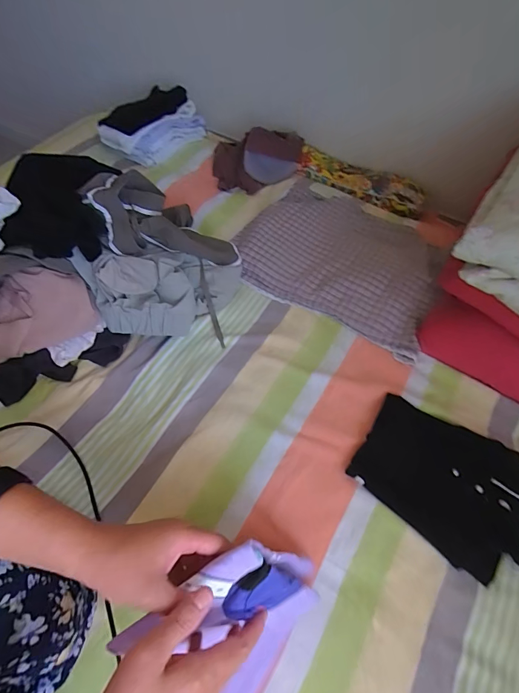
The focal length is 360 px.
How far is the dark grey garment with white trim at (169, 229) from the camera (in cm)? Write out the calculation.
Endpoints: (98, 174), (230, 266)
Actual size ~ 31.7 cm
Apparent size = sqrt((230 - 98)**2 + (266 - 174)**2) = 161 px
Depth = focal length * actual size / apparent size = 360 * 31.7 / 161 = 70.9 cm
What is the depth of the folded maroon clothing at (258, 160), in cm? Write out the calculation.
Endpoints: (214, 177), (303, 139)
Actual size ~ 24.1 cm
Apparent size = sqrt((303 - 214)**2 + (177 - 139)**2) = 97 px
Depth = focal length * actual size / apparent size = 360 * 24.1 / 97 = 89.4 cm
